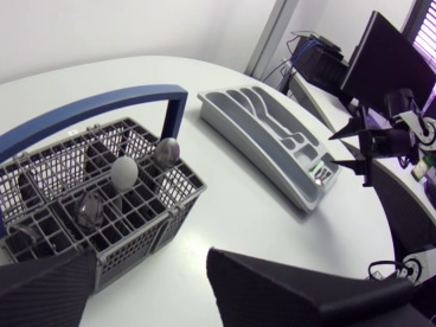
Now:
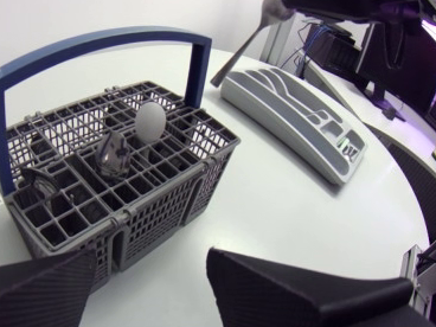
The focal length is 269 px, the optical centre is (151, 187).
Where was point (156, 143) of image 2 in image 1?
[129, 191]
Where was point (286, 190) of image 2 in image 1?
[253, 216]
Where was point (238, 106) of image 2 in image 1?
[216, 127]
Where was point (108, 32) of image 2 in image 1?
[88, 104]
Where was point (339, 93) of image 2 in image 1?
[321, 108]
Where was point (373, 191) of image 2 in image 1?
[342, 215]
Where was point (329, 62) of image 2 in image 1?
[315, 75]
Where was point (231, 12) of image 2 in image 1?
[220, 23]
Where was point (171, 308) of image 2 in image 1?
[139, 325]
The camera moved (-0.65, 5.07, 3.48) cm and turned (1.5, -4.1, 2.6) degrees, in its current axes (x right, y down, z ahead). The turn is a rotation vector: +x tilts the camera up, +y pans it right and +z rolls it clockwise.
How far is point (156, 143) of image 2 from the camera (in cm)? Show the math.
In image 1: (129, 191)
Lens distortion: small
Without the rotation = (129, 191) rotated by (-1.5, 4.1, -2.6) degrees = (149, 199)
Parallax in y = 199 - 143 = 56 px
Pixels from centre = 199 - 187 = 12 px
Depth = (focal length * move down - pixels from centre * move ahead) / parallax = (269 * 5.07 - 12 * 3.48) / 56 = (1363.83 - 41.76) / 56 = 1322.07 / 56 = 23.6 cm
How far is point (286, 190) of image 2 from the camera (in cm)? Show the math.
In image 1: (253, 216)
Lens distortion: too large to triangulate
Depth by eye ≈ 40.5 cm
